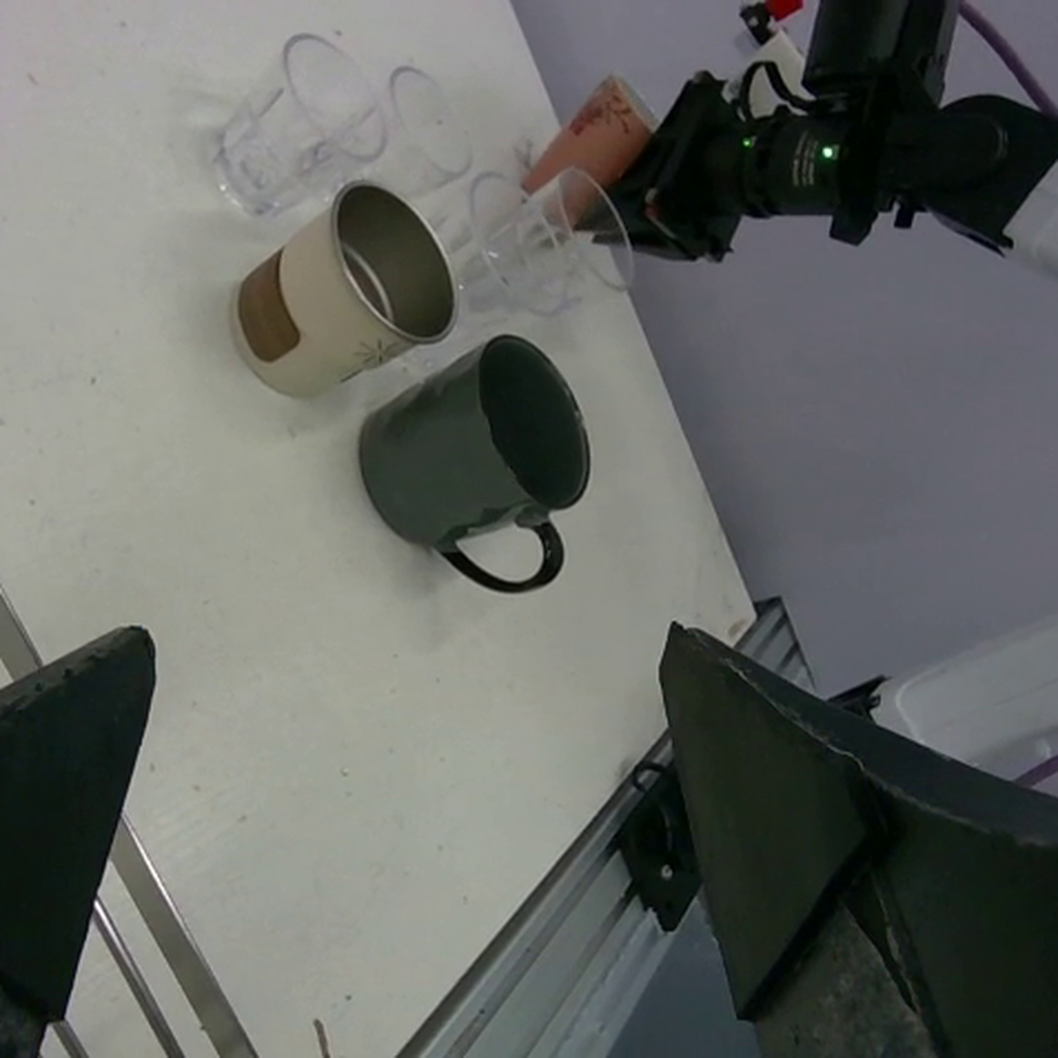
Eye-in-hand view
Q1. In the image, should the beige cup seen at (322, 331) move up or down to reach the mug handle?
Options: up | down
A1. down

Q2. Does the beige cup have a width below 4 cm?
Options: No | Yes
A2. No

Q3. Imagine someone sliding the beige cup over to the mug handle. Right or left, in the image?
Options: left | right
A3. right

